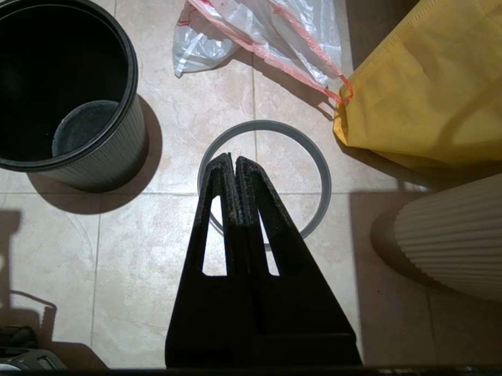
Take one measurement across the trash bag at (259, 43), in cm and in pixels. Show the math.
Actual size ~ 31.9 cm
Edge pixels: (174, 43), (339, 43)
Apparent size = 339 - 174 = 165 px
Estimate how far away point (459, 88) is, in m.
0.444
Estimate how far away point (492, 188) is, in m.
0.390
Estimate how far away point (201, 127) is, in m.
0.699
